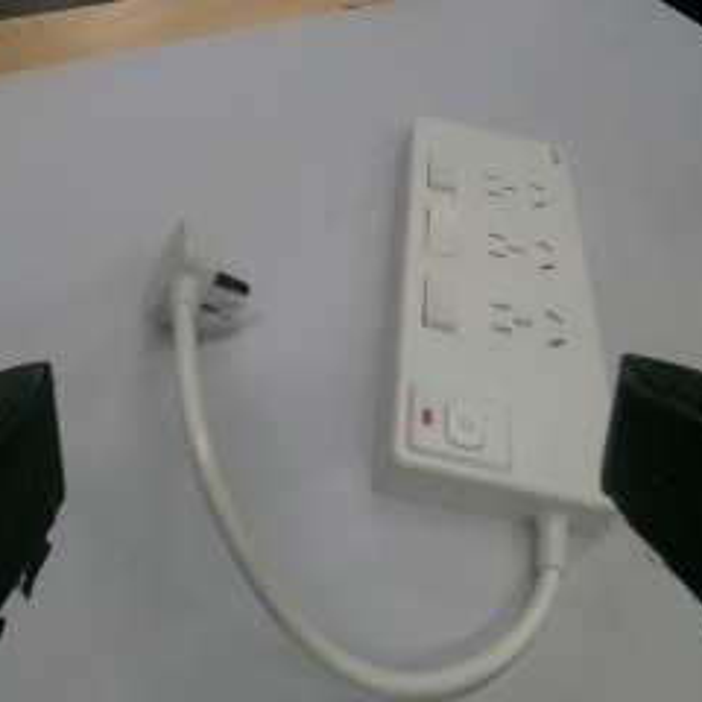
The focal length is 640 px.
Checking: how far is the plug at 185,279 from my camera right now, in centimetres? 23.8 centimetres
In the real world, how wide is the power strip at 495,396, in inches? 3.5 inches
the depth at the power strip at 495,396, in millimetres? 239 millimetres
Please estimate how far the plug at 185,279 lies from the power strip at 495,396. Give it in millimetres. 124 millimetres
